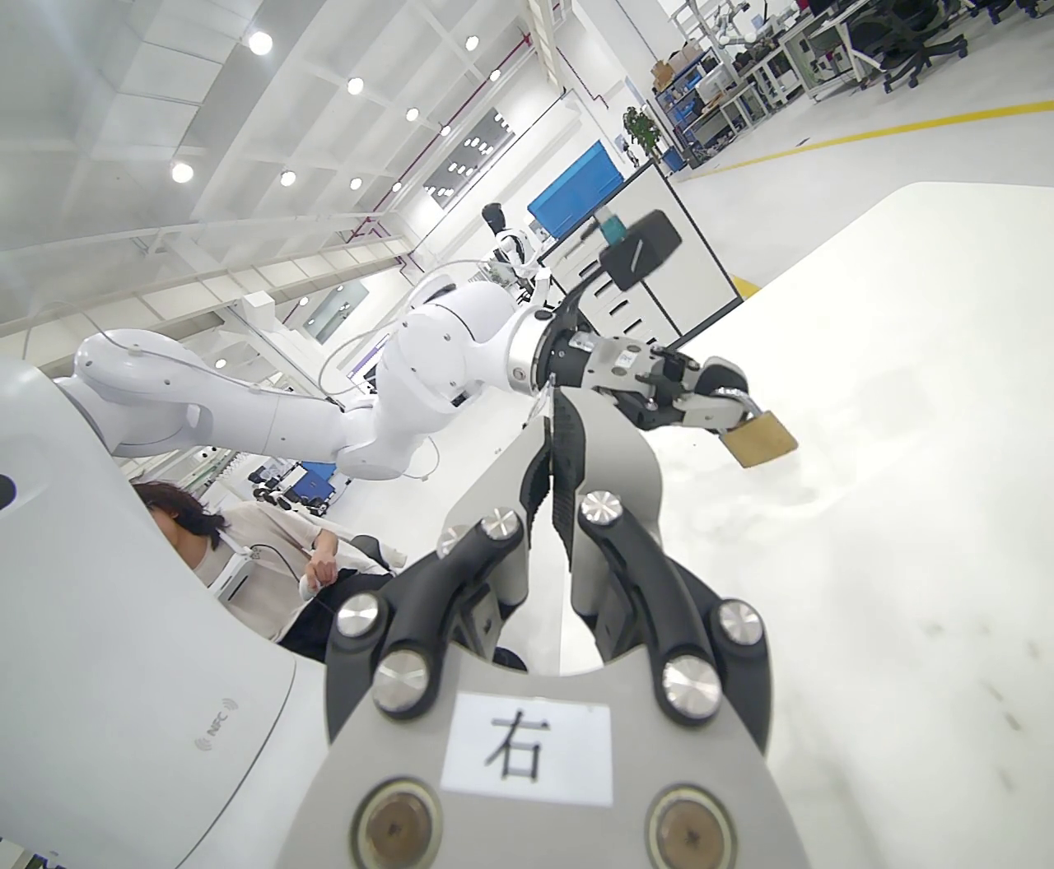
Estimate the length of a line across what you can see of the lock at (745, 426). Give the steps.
Actual span: about 4.2 cm
Edges: (724, 444), (764, 411)
Apparent span = sqrt((764 - 724)^2 + (444 - 411)^2) = 52 px
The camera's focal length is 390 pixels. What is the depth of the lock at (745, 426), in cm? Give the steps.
Distance from the camera = focal length * actual span / apparent span = 390 * 4.2 / 52 = 31.5 cm
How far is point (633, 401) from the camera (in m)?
0.28
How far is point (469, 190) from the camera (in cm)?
580.9
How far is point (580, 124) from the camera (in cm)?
590.3
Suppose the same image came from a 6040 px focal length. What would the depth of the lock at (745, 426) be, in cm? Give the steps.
Distance from the camera = focal length * actual span / apparent span = 6040 * 4.2 / 52 = 487.8 cm
